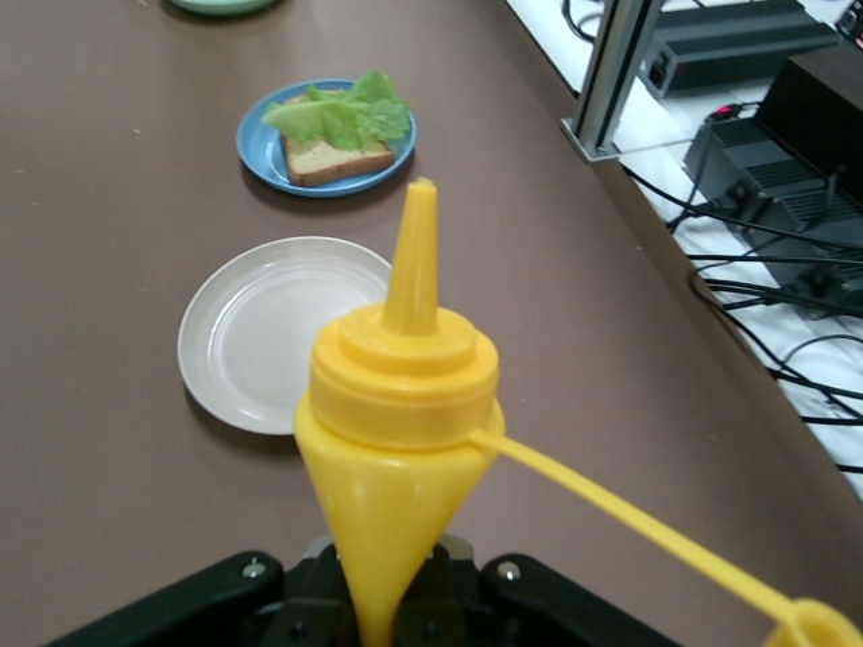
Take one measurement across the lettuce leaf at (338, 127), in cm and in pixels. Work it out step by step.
Physical size ≈ 6.6 cm
Opposite edges: (330, 92), (344, 148)
Size in pixels = √((344 − 330)² + (148 − 92)²) = 58 px
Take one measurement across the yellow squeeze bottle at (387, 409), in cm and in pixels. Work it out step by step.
Physical size ≈ 3.9 cm
Opposite edges: (311, 367), (490, 465)
Size in pixels = √((490 − 311)² + (465 − 367)²) = 204 px
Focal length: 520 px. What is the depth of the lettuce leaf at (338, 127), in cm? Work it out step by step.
Depth = focal length × physical size ÷ size in pixels = 520 × 6.6 ÷ 58 = 59.2 cm
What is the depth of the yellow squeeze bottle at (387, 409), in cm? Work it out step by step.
Depth = focal length × physical size ÷ size in pixels = 520 × 3.9 ÷ 204 = 9.9 cm
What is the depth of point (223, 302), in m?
0.47
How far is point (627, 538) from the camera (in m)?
0.38
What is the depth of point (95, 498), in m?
0.38
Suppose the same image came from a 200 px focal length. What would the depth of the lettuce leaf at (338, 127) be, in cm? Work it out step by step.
Depth = focal length × physical size ÷ size in pixels = 200 × 6.6 ÷ 58 = 22.8 cm
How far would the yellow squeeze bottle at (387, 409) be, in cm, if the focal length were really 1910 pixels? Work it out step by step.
Depth = focal length × physical size ÷ size in pixels = 1910 × 3.9 ÷ 204 = 36.5 cm
